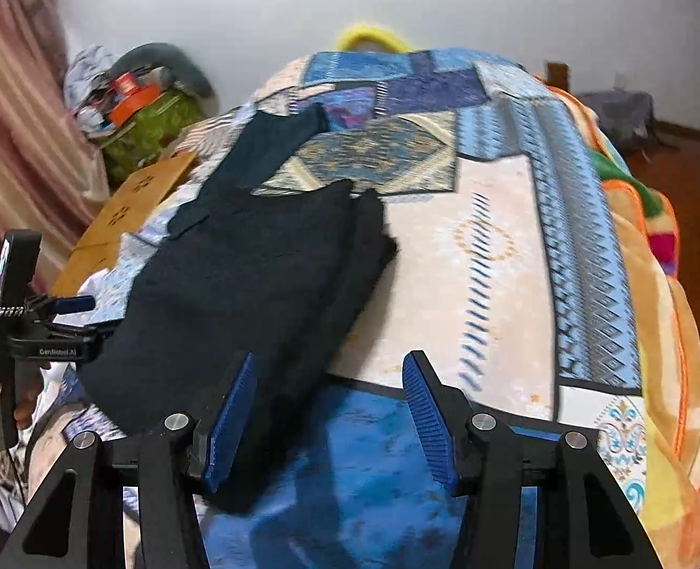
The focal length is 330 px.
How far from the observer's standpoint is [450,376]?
0.18 meters

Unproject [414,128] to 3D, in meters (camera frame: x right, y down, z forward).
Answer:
(0.089, -0.208, 0.400)

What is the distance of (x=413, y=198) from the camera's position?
1.103 feet

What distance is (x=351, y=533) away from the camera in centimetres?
12.4

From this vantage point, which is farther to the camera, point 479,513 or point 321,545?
point 321,545

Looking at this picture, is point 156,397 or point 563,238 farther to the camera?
point 563,238

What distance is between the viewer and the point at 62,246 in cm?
120.6

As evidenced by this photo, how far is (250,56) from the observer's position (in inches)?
51.26

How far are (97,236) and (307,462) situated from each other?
88.9 centimetres

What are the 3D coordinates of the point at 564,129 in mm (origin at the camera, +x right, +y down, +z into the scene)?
(289, -202, 331)

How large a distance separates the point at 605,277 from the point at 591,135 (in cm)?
21.5

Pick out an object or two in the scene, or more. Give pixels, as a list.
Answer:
- orange blanket [656,267]
- pants [252,288]

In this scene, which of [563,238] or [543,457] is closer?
[543,457]

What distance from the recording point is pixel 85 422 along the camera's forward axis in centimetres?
17.3

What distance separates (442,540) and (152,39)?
213.7cm

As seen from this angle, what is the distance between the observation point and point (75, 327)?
0.20 meters

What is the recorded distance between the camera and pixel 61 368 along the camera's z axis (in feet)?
1.40

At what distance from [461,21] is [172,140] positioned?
1.34m
